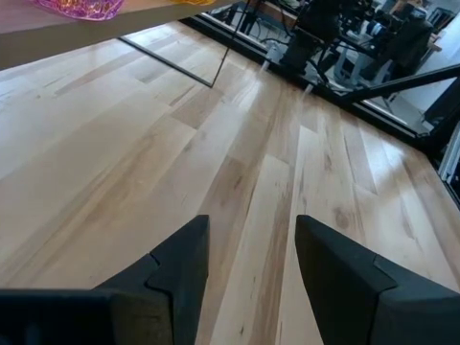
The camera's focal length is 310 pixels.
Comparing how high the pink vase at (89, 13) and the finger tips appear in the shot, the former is higher.
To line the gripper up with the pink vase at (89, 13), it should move 6.3 cm left and 7.3 cm up.
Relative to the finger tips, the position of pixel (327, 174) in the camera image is higher.
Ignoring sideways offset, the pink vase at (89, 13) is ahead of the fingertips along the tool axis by 3.3 cm.
